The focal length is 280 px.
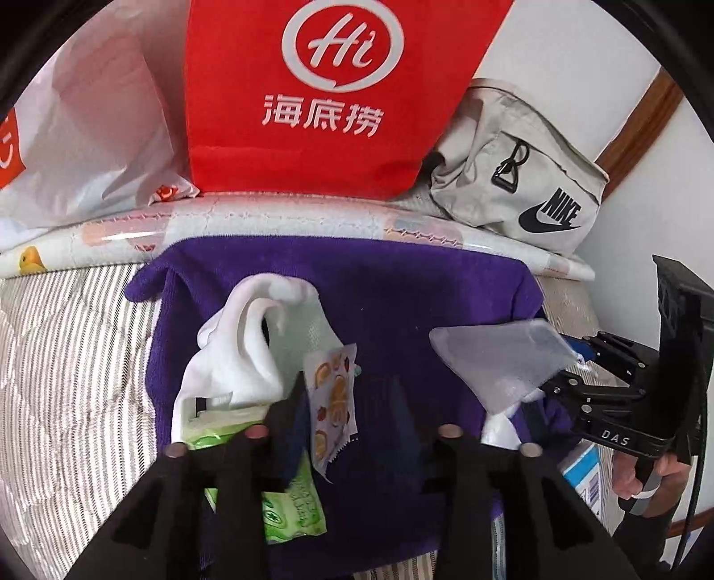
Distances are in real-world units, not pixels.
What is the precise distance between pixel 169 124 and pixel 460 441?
0.961 feet

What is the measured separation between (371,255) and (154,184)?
198 mm

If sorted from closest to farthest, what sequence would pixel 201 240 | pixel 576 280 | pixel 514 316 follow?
pixel 201 240 → pixel 514 316 → pixel 576 280

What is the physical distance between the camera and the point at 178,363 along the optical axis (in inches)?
5.02

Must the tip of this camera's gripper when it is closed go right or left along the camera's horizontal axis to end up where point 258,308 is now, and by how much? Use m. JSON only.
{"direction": "left", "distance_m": 0.044}

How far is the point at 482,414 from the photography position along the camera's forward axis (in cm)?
19.3

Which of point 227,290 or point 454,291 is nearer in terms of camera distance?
point 227,290

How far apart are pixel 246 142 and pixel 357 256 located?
0.446ft

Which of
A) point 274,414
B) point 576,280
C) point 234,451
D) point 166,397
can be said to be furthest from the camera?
point 576,280

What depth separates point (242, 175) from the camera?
0.694 ft

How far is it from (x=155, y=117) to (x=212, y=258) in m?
0.15

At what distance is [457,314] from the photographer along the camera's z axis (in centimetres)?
23.0

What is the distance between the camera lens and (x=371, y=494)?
14.1 centimetres

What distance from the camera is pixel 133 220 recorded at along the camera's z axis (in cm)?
14.6

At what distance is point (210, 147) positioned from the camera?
0.18 meters

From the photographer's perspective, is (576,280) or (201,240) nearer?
(201,240)

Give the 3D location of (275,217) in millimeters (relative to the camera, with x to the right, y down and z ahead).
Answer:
(-55, -66, 181)

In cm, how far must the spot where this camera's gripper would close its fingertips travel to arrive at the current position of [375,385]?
5.5

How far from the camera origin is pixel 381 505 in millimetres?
139

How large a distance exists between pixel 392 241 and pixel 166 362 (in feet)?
0.58

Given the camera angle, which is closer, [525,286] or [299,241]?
[299,241]

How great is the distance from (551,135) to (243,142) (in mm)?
328

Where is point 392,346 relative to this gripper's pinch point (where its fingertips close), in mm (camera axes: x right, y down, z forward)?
(29, -8, 68)

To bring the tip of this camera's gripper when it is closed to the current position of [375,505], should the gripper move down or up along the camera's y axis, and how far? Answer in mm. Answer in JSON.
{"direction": "down", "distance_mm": 86}

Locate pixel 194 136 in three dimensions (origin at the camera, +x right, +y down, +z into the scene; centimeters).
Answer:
(-13.1, -14.5, 16.6)

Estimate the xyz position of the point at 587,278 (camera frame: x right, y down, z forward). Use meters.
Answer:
(0.436, -0.059, 0.366)

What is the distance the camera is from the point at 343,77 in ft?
0.48
